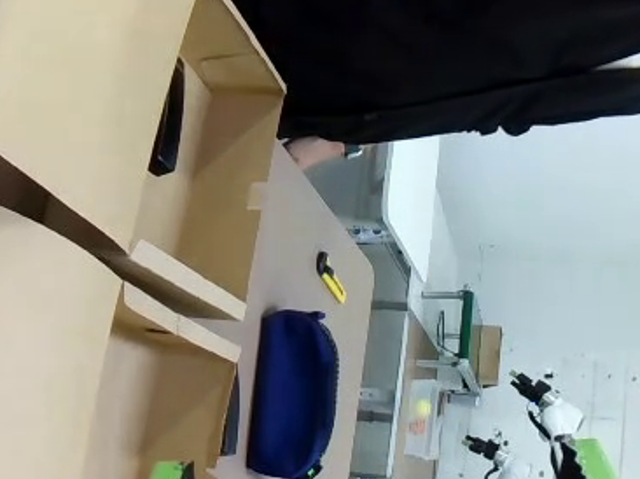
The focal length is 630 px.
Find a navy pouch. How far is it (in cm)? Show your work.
Pixel: (299, 360)
Edges: (286, 477), (304, 312)
Apparent size = √((304 - 286)² + (477 - 312)²) = 166 px
True size ≈ 21.3 cm
Depth = focal length × true size / apparent size = 630 × 21.3 / 166 = 80.8 cm
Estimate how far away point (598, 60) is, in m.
0.694
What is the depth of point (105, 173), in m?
0.348
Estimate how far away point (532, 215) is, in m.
3.658
